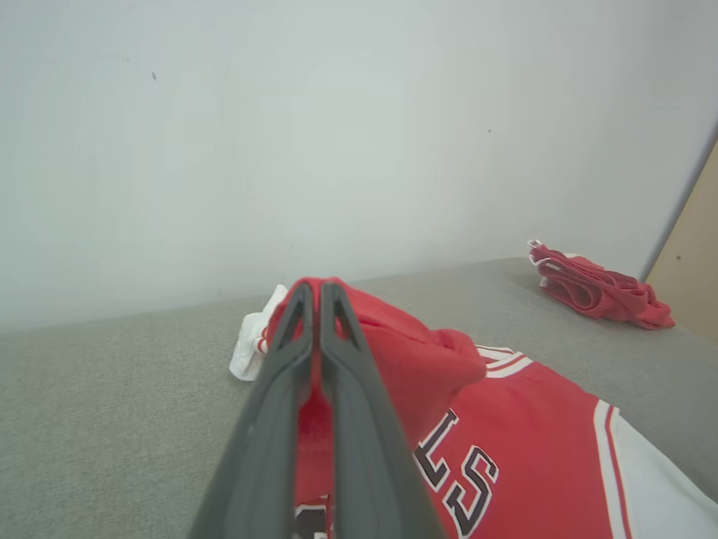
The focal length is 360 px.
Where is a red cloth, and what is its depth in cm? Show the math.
Location: (603, 294)
Edges: (537, 267), (674, 323)
Apparent size = √((674 − 537)² + (323 − 267)²) = 148 px
Actual size ≈ 18.8 cm
Distance from the camera = focal length × actual size ÷ apparent size = 360 × 18.8 ÷ 148 = 45.7 cm
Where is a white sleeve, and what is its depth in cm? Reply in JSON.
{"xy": [670, 510], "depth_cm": 22.7}
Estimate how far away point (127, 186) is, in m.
0.480
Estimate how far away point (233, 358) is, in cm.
32.4
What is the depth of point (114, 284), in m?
0.525
